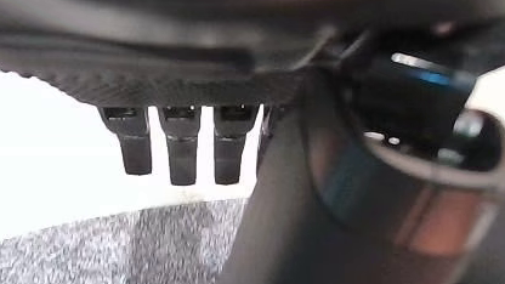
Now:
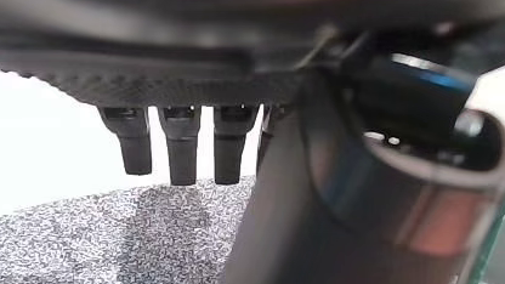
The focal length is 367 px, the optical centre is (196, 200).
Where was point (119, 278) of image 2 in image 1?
out of view
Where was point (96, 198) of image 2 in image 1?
[105, 220]
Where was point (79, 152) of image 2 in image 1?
[89, 172]
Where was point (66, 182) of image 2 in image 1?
[75, 203]
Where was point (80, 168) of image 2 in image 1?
[90, 188]
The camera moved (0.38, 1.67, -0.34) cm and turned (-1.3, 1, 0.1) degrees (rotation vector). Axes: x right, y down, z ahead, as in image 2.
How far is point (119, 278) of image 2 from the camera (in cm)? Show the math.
Match in image 1: out of view, so can't triangulate
Estimated depth ~ 46.3 cm
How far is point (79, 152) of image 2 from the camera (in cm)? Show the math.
Match in image 1: (89, 172)
Lens distortion: small
Corrected for the turn = (89, 172) rotated by (1.3, -1, -0.1) degrees = (82, 164)
Shift in y = 164 - 152 = 12 px
Pixels from centre = 164 - 200 = -36 px
Depth = (focal length * move down - pixels from centre * move ahead) / shift = (367 * 1.67 - (-36) * (-0.34)) / 12 = (612.89 - 12.24) / 12 = 600.65 / 12 = 50.1 cm
